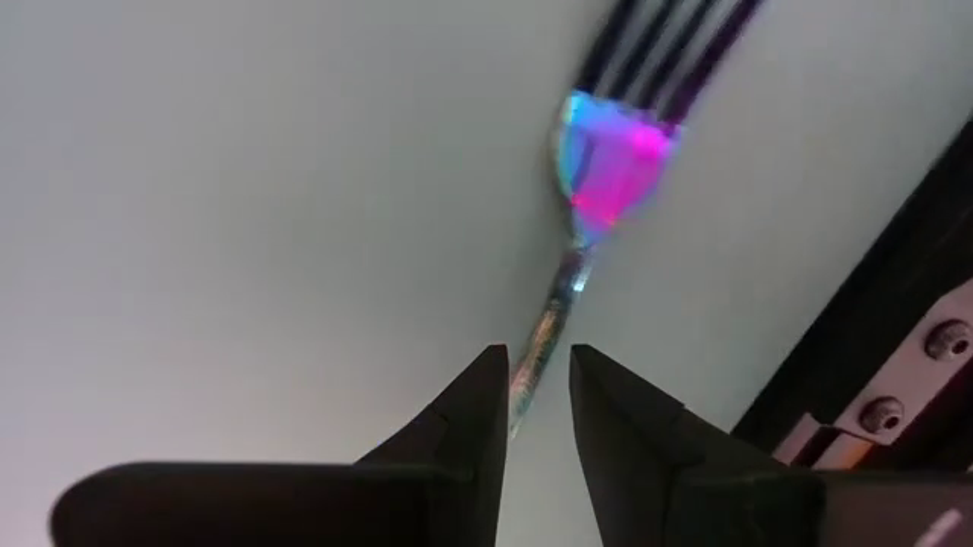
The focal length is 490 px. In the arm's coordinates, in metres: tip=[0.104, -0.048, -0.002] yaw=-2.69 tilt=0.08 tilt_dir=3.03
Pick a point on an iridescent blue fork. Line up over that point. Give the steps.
Iridescent blue fork: at (663, 43)
Where the gripper would land: (530, 344)
Error right in the picture ≈ 0.025 m
Error up in the picture ≈ 0.065 m
Picture right, in the arm's axes = (cos(yaw), sin(yaw)) = (cos(-2.69), sin(-2.69)) = (-0.900, -0.436)
Picture up, in the arm's axes = (-sin(yaw), cos(yaw)) = (0.436, -0.900)
Move = error right × picture right + error up × picture up = 0.025 × (-0.900, -0.436) + 0.065 × (0.436, -0.900) = (0.006, -0.069) m
Goal = tip + move = (0.104, -0.048) + (0.006, -0.069) = (0.110, -0.117) m
Length of the move = √(0.006² + (-0.069)²) = 0.069 m
Lined up before the move (within 0.02 m)? 0.069 ≥ 0.02, so no
